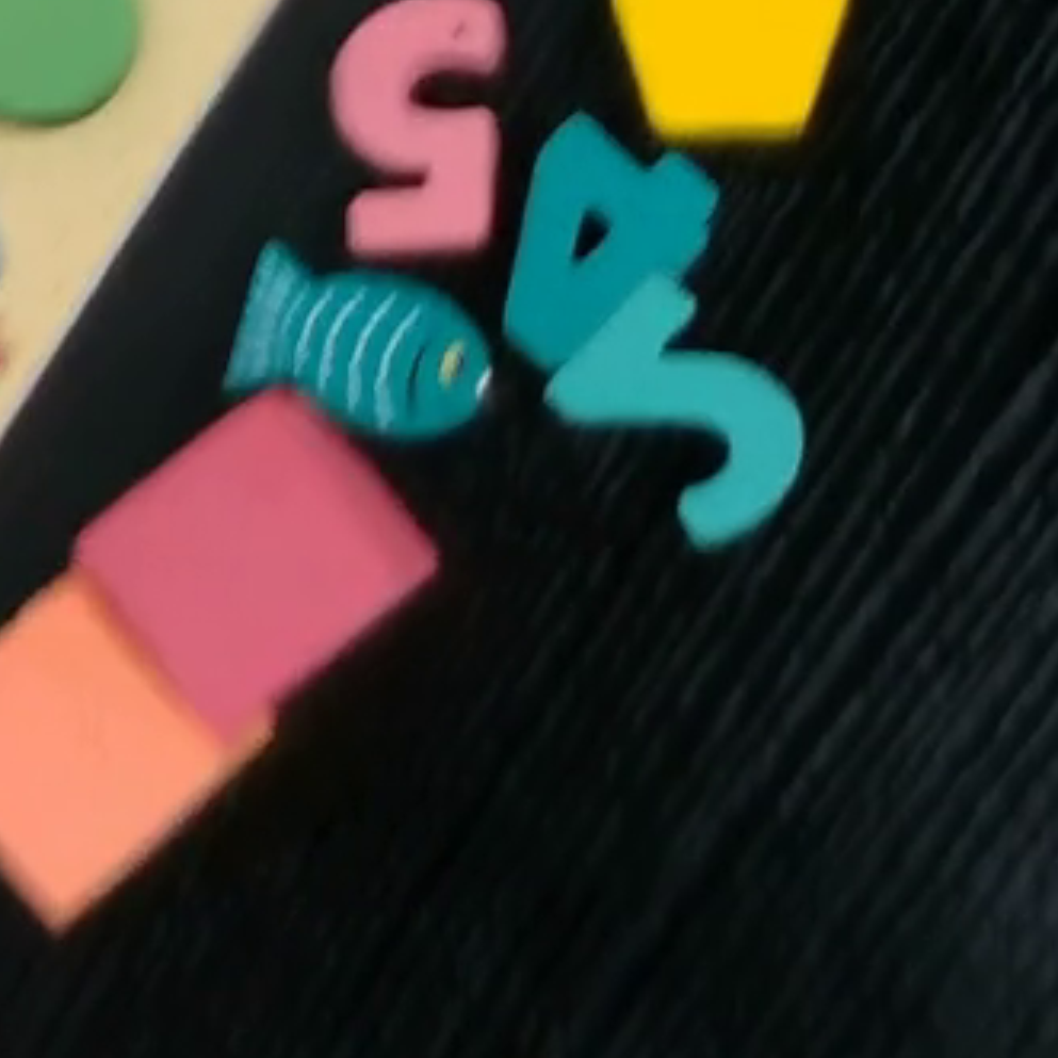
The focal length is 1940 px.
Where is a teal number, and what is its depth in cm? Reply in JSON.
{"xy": [644, 330], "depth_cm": 30.2}
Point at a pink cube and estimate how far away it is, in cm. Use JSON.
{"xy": [254, 557], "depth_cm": 29.6}
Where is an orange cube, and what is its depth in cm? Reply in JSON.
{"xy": [71, 746], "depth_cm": 29.9}
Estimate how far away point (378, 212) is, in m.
0.313
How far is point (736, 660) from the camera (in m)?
0.299
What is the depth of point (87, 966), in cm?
32.5
